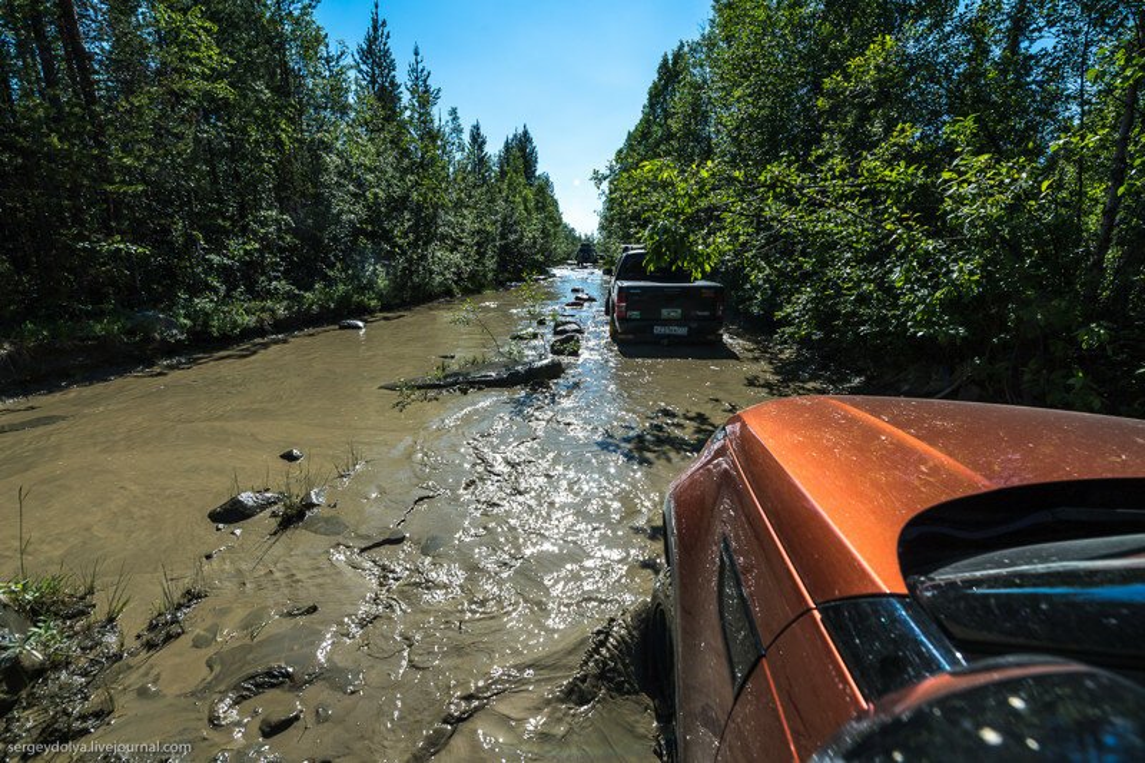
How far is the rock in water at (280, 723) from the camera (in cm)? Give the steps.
Endpoints: (258, 728), (301, 717)
True span ≈ 20.4 cm
Span in the image = √((301 - 258)² + (728 - 717)²) = 44 px
Focal length ≈ 480 px
Distance from the camera = focal length × true span / span in the image = 480 × 20.4 / 44 = 222.5 cm
